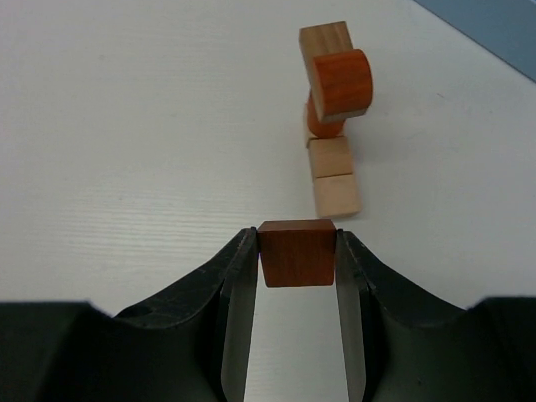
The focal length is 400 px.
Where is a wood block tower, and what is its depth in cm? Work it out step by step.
Location: (329, 159)
Edge pixels: (333, 23), (344, 215)
Size in the image = sqrt((344 - 333)^2 + (215 - 23)^2) = 192 px
Actual size ≈ 13.4 cm
Depth = focal length * actual size / size in the image = 400 * 13.4 / 192 = 27.9 cm
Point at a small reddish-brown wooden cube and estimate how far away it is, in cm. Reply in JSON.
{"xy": [297, 255], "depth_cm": 15.6}
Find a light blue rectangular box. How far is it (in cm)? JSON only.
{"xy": [520, 15], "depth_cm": 31.0}
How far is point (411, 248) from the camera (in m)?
0.321
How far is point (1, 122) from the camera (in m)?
0.326
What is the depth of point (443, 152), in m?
0.339
